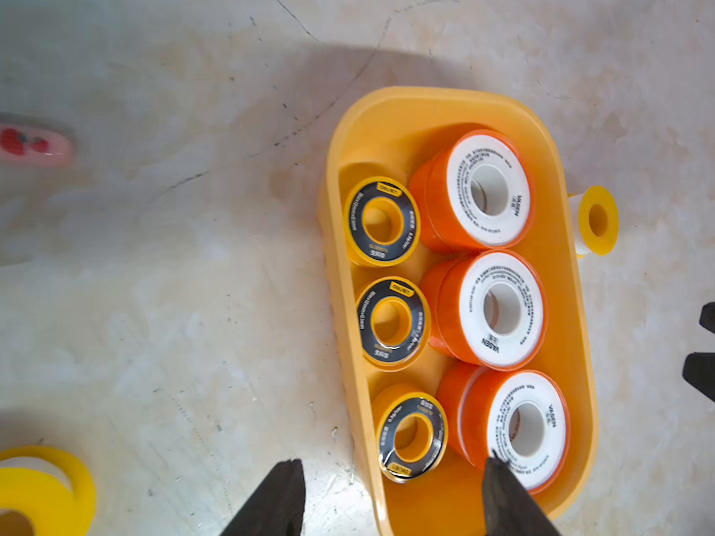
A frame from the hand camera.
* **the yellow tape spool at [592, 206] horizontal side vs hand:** right
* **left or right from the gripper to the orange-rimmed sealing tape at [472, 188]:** right
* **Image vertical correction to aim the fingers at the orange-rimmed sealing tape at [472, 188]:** up
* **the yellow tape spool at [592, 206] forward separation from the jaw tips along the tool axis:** 248 mm
